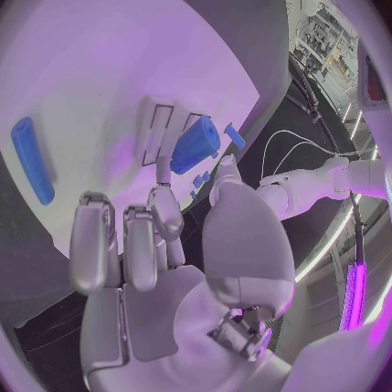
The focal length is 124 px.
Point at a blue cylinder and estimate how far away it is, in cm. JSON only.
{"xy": [195, 144], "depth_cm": 11.5}
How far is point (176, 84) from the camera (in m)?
0.09
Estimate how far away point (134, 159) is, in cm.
12.1
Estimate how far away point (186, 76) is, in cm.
9.2
